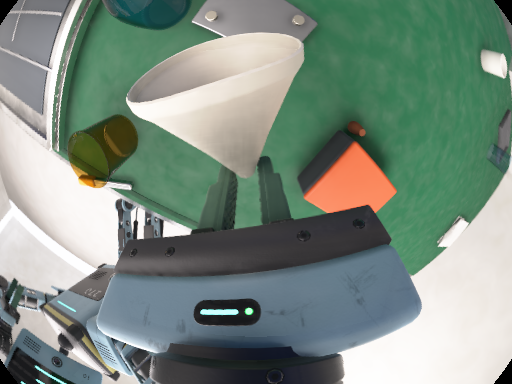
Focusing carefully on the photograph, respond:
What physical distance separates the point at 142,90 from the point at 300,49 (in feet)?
0.266

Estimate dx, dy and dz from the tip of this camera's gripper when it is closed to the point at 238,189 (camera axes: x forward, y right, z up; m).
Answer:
(0.194, -0.026, -0.013)

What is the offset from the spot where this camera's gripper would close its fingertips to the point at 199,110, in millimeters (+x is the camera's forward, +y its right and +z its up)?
(-101, -10, 7)

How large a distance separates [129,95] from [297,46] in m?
0.079

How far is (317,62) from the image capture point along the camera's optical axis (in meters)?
0.215

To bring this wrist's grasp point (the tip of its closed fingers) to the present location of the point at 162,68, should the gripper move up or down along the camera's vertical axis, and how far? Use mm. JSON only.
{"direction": "up", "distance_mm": 58}

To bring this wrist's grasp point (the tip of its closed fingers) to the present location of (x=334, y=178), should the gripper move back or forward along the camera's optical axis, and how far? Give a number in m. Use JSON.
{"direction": "forward", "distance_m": 0.108}

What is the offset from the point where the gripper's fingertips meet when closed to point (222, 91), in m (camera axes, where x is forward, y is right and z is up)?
(-0.105, -0.002, 0.011)

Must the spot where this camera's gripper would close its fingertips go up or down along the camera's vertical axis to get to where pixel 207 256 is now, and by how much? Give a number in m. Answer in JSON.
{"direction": "down", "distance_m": 0.040}

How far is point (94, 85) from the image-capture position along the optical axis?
7.85 inches

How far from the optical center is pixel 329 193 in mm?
276

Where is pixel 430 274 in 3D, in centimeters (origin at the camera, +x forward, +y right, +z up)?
(117.8, 184.7, -87.3)

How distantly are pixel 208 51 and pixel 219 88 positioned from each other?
0.274ft

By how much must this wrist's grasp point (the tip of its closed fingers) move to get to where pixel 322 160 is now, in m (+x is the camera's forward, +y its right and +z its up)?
(0.129, 0.114, 0.032)

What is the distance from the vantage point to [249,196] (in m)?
0.356

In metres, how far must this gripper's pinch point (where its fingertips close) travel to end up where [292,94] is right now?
0.171

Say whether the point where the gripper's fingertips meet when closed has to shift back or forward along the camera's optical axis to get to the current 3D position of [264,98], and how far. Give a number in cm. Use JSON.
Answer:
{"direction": "back", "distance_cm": 9.3}

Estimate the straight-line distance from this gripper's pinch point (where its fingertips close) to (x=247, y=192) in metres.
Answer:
0.200

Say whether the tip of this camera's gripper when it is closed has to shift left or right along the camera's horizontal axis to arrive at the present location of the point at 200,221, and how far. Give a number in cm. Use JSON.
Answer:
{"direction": "left", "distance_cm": 2.2}

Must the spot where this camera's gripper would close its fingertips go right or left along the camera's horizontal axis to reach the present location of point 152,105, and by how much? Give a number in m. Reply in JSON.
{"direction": "left", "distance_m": 0.026}
